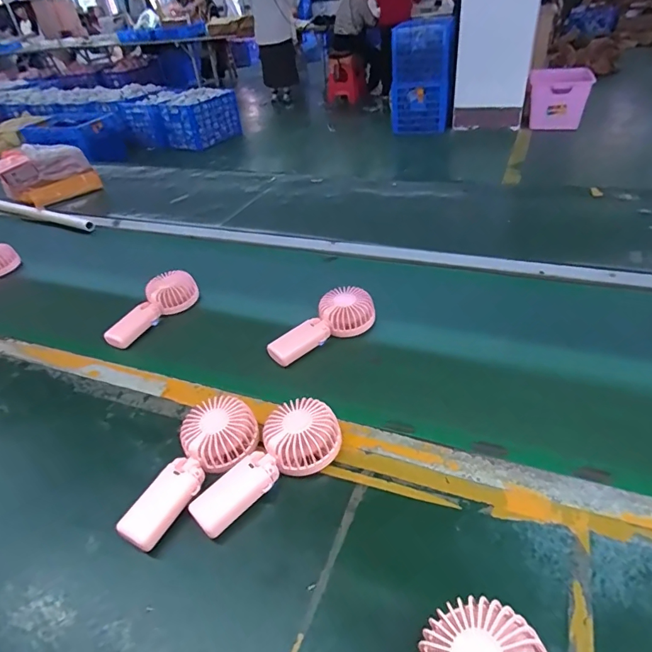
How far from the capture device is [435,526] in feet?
1.484

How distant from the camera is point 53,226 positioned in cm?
114.8

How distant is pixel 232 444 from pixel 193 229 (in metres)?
0.687

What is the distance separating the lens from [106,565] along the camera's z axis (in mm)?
454

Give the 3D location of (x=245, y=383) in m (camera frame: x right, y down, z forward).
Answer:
(-0.123, 0.088, 0.696)

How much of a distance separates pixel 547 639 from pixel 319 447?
26.3 cm

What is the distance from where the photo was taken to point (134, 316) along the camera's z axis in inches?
29.65

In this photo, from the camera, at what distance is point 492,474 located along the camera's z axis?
0.492 metres

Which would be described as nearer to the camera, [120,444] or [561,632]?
[561,632]

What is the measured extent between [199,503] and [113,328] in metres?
0.383

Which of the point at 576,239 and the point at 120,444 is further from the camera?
the point at 576,239

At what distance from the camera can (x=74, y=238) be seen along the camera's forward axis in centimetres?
109.0

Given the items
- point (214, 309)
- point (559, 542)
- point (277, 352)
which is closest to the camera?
point (559, 542)

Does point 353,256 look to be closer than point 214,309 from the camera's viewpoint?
No

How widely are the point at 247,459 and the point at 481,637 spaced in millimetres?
279

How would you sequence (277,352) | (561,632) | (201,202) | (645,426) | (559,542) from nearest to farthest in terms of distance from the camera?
(561,632)
(559,542)
(645,426)
(277,352)
(201,202)

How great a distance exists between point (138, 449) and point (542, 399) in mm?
501

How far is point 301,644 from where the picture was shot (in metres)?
0.386

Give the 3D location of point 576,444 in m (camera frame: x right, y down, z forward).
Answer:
(0.279, 0.132, 0.506)

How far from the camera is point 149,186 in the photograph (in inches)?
52.14

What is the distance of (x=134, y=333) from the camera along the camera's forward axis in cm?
73.8

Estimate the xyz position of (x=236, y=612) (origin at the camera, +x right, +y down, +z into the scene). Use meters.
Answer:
(-0.081, 0.259, 0.410)

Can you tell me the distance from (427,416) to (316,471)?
16.9cm
